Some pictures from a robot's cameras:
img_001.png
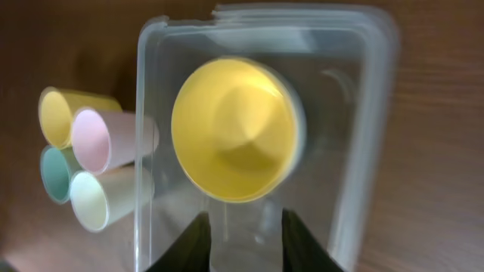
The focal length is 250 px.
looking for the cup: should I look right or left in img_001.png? Left
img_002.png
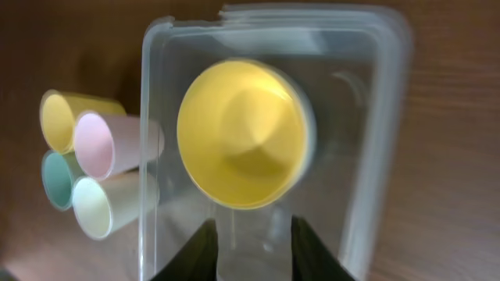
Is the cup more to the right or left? Left
